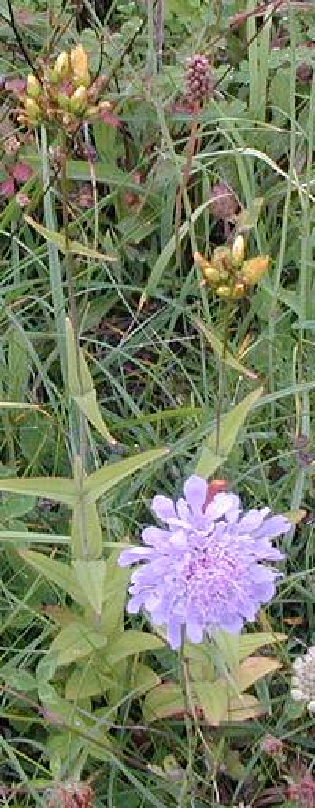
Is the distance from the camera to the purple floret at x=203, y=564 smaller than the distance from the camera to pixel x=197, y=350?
Yes.

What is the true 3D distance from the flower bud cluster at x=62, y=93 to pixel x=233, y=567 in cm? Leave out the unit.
11.5

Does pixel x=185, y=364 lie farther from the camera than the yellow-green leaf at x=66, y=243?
Yes.

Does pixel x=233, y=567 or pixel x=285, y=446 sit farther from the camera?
pixel x=285, y=446

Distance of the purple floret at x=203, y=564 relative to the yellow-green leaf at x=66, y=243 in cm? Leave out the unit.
8.4

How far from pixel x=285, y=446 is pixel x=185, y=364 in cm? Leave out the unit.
5.1

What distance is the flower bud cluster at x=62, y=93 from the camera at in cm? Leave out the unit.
44.5

